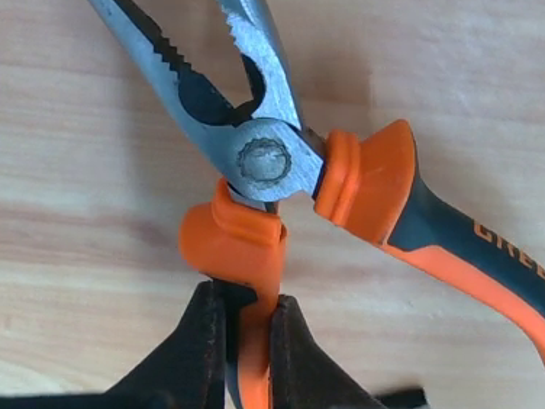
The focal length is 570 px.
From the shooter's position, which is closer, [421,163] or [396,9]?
[396,9]

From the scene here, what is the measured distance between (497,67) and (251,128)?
59 millimetres

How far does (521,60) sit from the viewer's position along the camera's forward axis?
0.12 metres

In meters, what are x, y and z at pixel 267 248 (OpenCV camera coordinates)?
(-0.001, 0.009, 0.114)

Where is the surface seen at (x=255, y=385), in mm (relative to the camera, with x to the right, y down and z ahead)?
(-4, 42, 130)

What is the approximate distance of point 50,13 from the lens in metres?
0.12

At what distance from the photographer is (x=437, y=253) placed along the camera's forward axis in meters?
0.12

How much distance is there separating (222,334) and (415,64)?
70 mm

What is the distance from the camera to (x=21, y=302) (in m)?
0.16

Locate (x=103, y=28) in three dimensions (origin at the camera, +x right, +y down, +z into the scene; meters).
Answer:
(-0.035, -0.036, 0.117)

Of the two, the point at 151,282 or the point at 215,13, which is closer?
the point at 215,13

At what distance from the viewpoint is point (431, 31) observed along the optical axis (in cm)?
12.0

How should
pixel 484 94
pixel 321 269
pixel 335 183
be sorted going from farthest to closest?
1. pixel 321 269
2. pixel 484 94
3. pixel 335 183

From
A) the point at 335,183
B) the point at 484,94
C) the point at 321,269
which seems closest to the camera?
the point at 335,183

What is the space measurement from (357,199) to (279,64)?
0.03m

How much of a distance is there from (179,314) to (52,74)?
0.251ft

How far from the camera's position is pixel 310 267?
0.16 metres

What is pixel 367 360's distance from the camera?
0.18 meters

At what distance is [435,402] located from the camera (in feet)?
0.63

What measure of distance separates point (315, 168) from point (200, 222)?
0.03 metres

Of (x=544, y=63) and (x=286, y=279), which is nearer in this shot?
(x=544, y=63)

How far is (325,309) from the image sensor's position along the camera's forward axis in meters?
0.17
